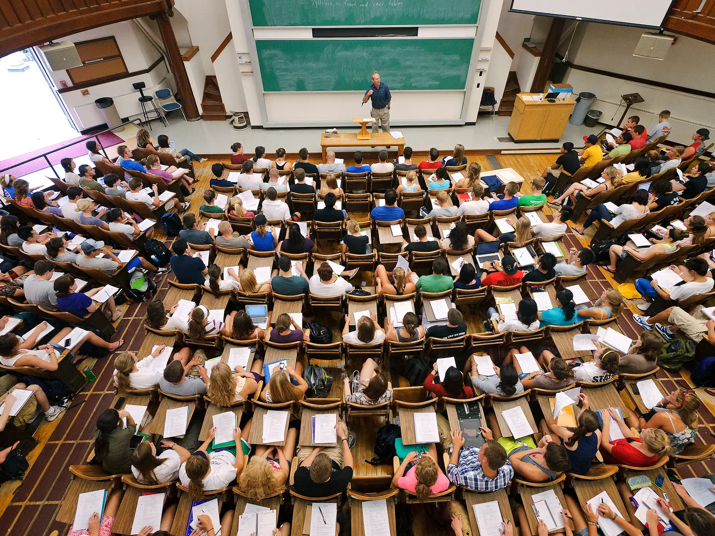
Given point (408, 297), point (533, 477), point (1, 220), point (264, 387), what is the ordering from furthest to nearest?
1. point (1, 220)
2. point (408, 297)
3. point (264, 387)
4. point (533, 477)

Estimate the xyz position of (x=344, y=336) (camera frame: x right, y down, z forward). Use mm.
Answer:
(-151, 801, 4300)

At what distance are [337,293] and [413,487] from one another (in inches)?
93.6

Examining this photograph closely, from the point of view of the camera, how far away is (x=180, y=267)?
16.4ft

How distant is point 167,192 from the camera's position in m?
7.07

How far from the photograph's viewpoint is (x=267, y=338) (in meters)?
4.50

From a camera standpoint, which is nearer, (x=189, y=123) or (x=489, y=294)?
(x=489, y=294)

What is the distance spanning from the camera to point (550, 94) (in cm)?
944

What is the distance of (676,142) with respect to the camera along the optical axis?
9442 millimetres

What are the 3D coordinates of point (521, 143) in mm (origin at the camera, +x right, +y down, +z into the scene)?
(4432, -3372, 9985)

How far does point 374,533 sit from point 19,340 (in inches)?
181

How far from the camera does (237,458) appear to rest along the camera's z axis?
11.1 feet

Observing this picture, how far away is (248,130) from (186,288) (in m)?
7.12

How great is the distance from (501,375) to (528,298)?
133 cm

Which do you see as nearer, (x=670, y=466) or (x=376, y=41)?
(x=670, y=466)

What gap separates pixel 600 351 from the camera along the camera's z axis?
404cm

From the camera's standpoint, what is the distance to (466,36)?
30.0ft

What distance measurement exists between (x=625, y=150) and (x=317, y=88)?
7416 millimetres

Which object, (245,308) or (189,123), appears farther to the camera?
(189,123)

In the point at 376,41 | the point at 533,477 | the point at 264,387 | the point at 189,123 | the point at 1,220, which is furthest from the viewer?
the point at 189,123

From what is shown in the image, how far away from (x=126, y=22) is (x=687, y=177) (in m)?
13.6

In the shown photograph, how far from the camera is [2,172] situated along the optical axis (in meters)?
8.52

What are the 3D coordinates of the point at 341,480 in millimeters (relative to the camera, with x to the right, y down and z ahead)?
(-135, 1806, 3114)
